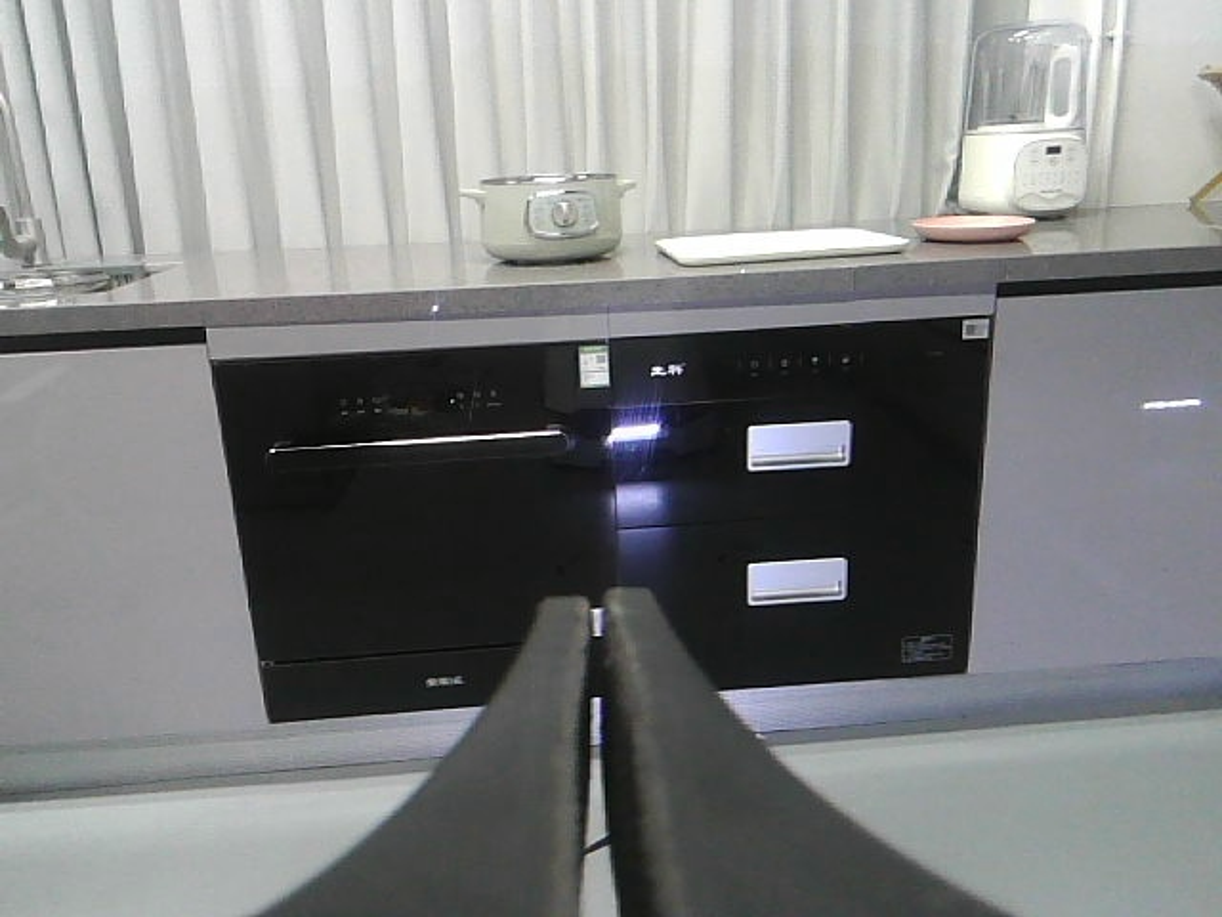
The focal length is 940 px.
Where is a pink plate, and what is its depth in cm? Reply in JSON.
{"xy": [972, 230], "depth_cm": 154.2}
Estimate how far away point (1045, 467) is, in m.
1.51
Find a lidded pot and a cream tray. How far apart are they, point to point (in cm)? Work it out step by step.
Lidded pot: pixel (548, 216), depth ≈ 149.9 cm
Cream tray: pixel (783, 245), depth ≈ 157.6 cm
Difference in the image plane ≈ 38.9 cm
Depth difference = 157.6 - 149.9 = 7.7 cm
Total distance = √(difference in the image plane² + depth difference²) = √(38.9² + 7.7²) = 39.7 cm
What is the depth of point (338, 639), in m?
1.51
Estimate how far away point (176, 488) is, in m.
1.42
